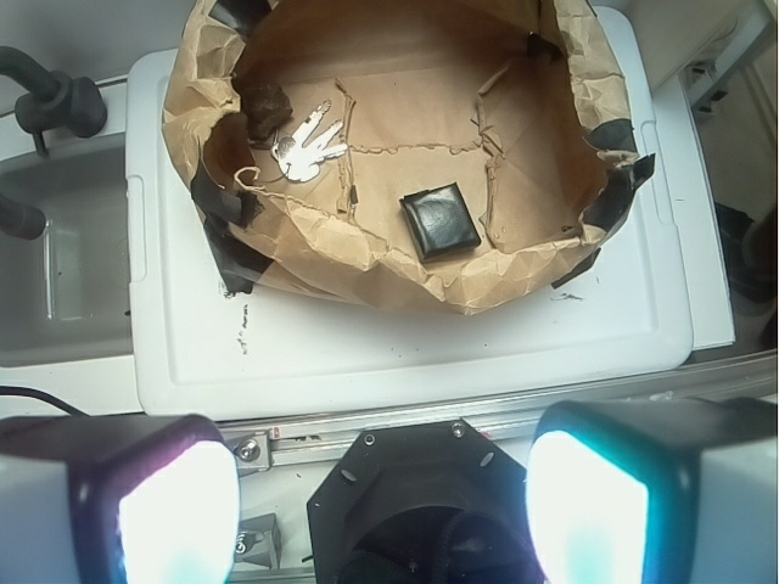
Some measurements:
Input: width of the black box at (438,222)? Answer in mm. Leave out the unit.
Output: 42
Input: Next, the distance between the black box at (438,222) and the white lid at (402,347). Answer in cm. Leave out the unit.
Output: 9.2
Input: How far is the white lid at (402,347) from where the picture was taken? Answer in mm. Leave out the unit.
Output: 289
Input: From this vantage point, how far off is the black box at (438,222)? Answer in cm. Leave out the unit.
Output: 27.6
